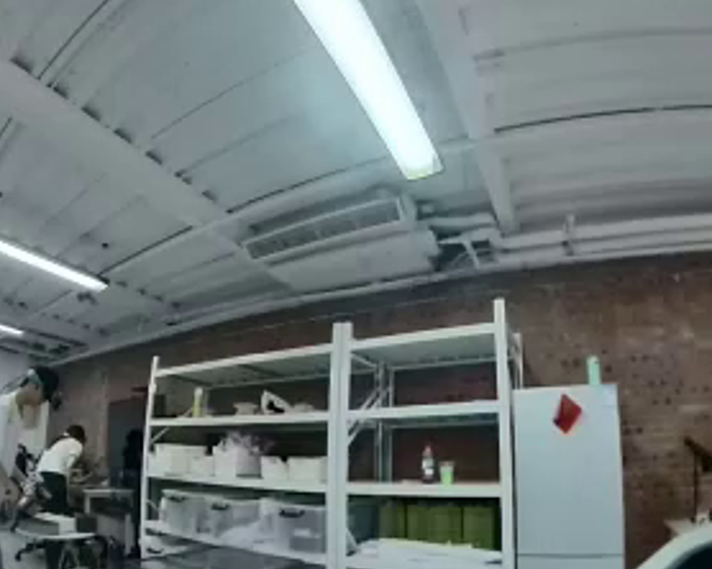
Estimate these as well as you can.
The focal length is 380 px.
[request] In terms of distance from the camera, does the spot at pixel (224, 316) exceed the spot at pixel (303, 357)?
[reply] Yes
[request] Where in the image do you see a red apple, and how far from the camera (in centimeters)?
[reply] Can't see any red apple
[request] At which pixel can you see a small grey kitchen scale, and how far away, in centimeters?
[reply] No small grey kitchen scale in this image
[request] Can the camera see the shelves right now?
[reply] Yes
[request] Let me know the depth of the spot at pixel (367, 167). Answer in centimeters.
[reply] 229
